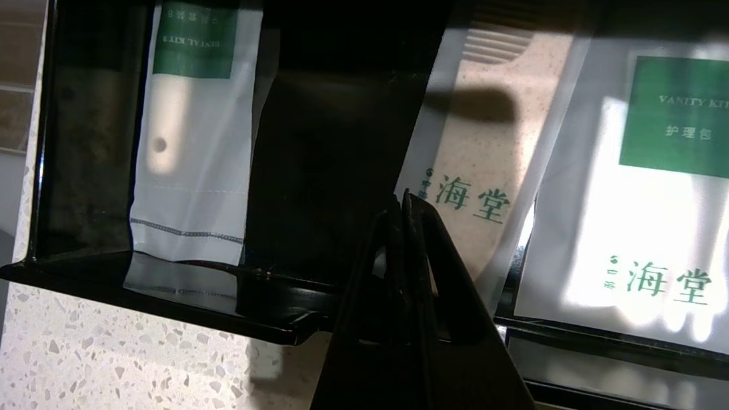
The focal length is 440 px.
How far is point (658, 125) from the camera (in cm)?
11.2
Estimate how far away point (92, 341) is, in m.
0.170
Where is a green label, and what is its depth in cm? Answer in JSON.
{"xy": [195, 45], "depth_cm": 14.2}
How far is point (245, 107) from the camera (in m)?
0.143
